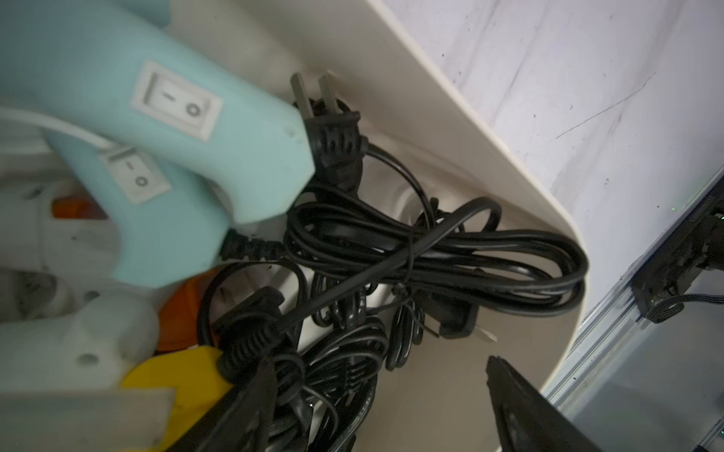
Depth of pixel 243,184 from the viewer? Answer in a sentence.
The range from the camera to pixel 243,184 is 6.9cm.
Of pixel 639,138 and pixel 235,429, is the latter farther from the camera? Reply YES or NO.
NO
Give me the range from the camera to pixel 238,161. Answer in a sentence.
The distance from the camera to pixel 238,161 comes out to 6.6cm.
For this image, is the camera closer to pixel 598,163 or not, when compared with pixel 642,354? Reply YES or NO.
YES
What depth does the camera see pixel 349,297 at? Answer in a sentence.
Pixel 349,297 has a depth from the camera of 12.6cm.
